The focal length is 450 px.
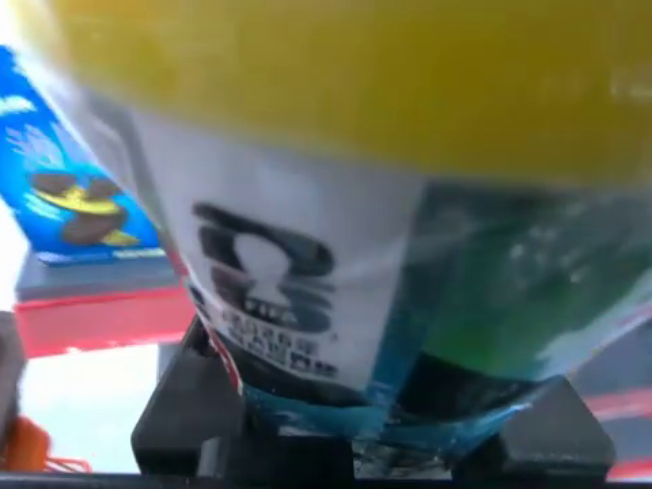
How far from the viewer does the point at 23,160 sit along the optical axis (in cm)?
24.2

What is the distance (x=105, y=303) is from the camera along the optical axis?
0.299 meters

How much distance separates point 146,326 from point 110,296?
32 mm

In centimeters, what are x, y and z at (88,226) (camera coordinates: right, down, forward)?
(-14.8, -1.2, 27.9)

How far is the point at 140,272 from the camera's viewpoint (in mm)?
307

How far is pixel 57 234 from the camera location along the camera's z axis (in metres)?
0.283

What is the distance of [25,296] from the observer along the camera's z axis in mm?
295

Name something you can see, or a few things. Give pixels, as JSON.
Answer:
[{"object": "chips can", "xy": [419, 272]}]

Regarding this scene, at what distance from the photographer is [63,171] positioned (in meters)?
0.249

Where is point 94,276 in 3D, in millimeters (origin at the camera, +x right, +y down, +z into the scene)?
(-158, 22, 304)

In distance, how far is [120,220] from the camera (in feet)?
0.915

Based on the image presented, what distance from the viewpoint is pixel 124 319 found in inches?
12.10
